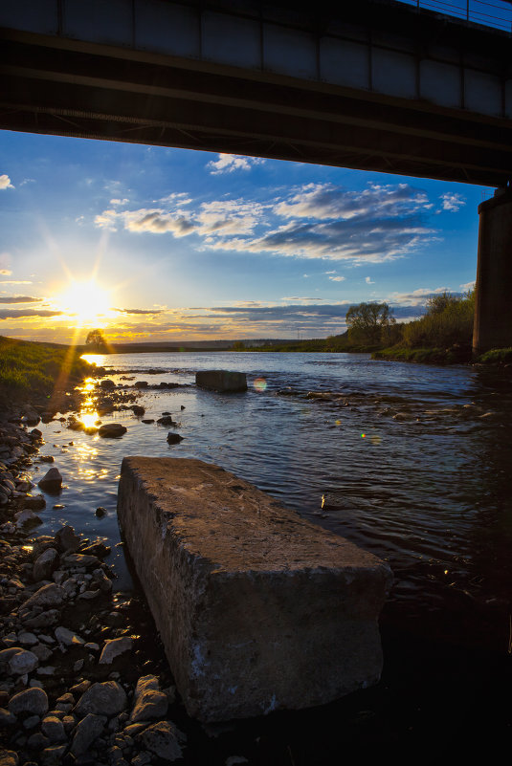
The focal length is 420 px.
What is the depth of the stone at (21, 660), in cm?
242.0
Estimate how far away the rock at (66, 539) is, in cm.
394.9
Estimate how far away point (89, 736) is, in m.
1.968
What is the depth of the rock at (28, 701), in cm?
212.5
